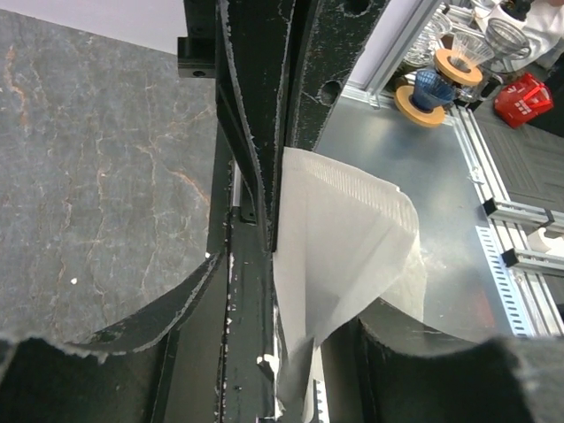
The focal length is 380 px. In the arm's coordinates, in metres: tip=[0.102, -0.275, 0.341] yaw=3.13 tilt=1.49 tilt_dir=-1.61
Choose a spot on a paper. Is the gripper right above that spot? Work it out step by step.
Paper: at (327, 283)
Going straight down, the gripper lands at: (186, 400)
Error right in the picture ≈ 0.006 m
Error up in the picture ≈ -0.025 m, after correcting for the viewing angle (in raw pixels, the point is above the landing spot)
Picture right, in the arm's axes = (cos(yaw), sin(yaw)) = (cos(3.13), sin(3.13)) = (-1.000, 0.012)
Picture up, in the arm's axes = (-sin(yaw), cos(yaw)) = (-0.012, -1.000)
Move = error right · picture right + error up · picture up = 0.006 · (-1.000, 0.012) + (-0.025) · (-0.012, -1.000) = (-0.006, 0.025) m
Goal = tip + move = (0.102, -0.275) + (-0.006, 0.025) = (0.096, -0.250) m
Length of the move = √((-0.006)² + 0.025²) = 0.026 m
Lined up (within 0.02 m)? 0.026 ≥ 0.02, so no
